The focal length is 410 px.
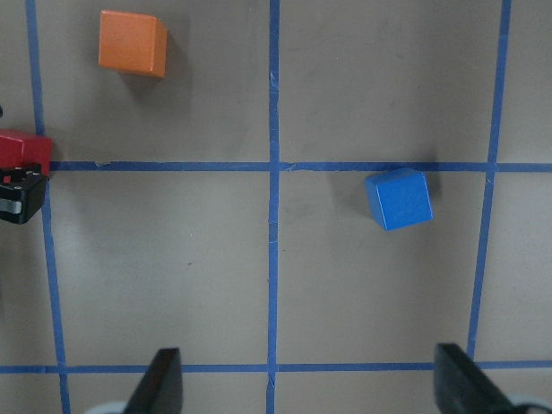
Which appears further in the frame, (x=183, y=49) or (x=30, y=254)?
(x=30, y=254)

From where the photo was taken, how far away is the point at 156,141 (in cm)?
44.0

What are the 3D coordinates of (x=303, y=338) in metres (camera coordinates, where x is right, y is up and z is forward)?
(0.032, -0.155, 0.489)

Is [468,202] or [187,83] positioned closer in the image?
[187,83]

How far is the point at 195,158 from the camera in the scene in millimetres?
445

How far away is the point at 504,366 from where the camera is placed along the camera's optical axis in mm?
504

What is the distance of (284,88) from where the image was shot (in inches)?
17.05

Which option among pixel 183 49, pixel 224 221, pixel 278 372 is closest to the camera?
pixel 183 49

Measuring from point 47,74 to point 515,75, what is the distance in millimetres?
491

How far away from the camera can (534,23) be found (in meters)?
0.426

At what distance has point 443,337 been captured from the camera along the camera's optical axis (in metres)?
0.494

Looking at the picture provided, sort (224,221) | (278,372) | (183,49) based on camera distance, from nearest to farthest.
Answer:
(183,49)
(224,221)
(278,372)

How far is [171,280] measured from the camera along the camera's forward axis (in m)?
0.471

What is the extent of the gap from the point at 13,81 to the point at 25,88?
0.043 ft

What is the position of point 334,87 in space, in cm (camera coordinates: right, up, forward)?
(6.2, 12.6, 43.4)

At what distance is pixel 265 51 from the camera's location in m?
0.425

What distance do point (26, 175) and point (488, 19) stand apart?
1.550 ft

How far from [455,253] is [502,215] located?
6.6cm

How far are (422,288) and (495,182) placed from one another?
14.5 centimetres

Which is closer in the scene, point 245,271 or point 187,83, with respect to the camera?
point 187,83

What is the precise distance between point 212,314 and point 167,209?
0.133 m

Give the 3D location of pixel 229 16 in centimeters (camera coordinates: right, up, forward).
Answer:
(-4.7, 19.3, 41.8)

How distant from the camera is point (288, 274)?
18.64 inches
